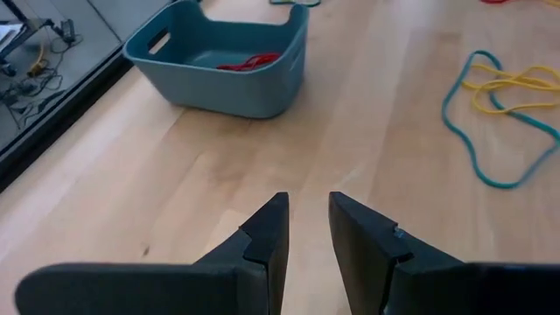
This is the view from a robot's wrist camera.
* **gripper translation to the teal basket located at <206, 44> (inches; count right and down and forward as positive):** (-3.7, -2.7, 9.6)
